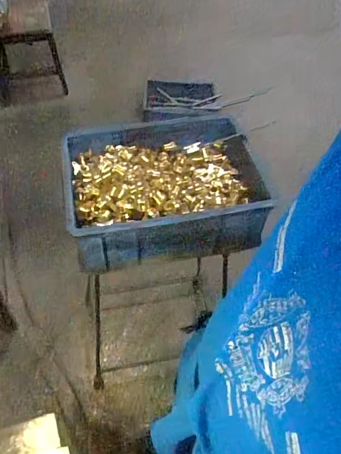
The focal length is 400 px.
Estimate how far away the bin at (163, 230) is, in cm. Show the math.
Edge pixels: (66, 225), (271, 195)
Actual size ≈ 44.8 cm
Size in pixels = √((271 - 66)² + (225 - 195)²) = 207 px
Distance from the camera = focal length × actual size / size in pixels = 400 × 44.8 / 207 = 86.6 cm
